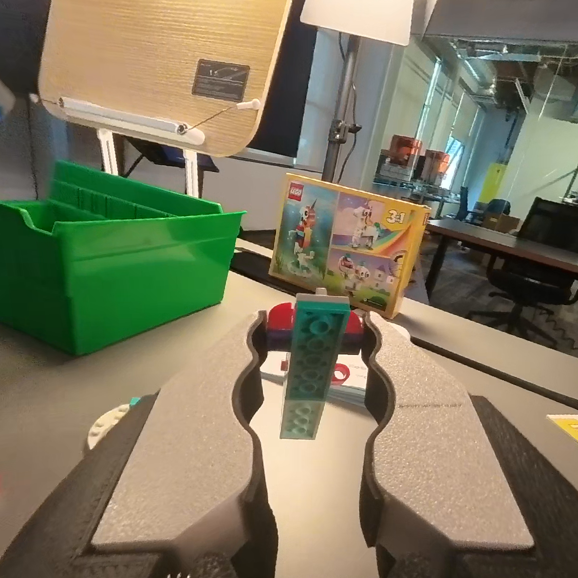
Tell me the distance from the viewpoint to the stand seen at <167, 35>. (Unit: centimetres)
54.1 centimetres
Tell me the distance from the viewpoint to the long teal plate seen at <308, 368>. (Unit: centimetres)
13.6 centimetres
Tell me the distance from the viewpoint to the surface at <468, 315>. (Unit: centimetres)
296.9 centimetres
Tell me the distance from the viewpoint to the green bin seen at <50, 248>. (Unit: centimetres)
26.7 centimetres
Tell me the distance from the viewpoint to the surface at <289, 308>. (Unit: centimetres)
13.5 centimetres
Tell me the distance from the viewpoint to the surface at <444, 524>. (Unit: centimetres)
5.8 centimetres
